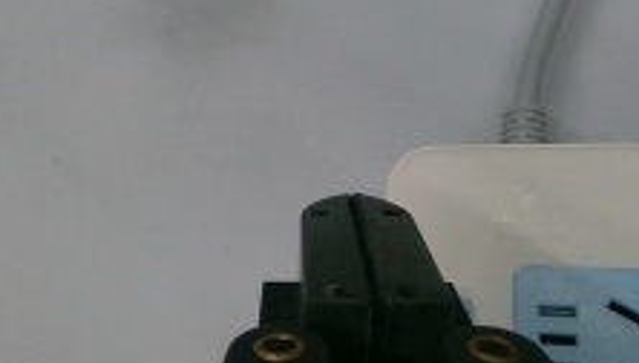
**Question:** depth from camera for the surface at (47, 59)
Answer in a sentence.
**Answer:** Along the camera's viewing axis, the surface at (47, 59) is 255 mm out.

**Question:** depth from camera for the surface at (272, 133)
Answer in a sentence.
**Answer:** Along the camera's viewing axis, the surface at (272, 133) is 213 mm out.

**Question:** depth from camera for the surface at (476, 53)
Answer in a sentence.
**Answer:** Along the camera's viewing axis, the surface at (476, 53) is 209 mm out.

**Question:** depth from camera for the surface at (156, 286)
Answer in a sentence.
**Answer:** Along the camera's viewing axis, the surface at (156, 286) is 199 mm out.

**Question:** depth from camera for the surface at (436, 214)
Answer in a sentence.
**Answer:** Along the camera's viewing axis, the surface at (436, 214) is 159 mm out.

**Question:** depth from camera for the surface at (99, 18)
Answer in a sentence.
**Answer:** Along the camera's viewing axis, the surface at (99, 18) is 258 mm out.

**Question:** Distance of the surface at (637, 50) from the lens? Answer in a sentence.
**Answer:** The surface at (637, 50) sits 196 mm from the camera.

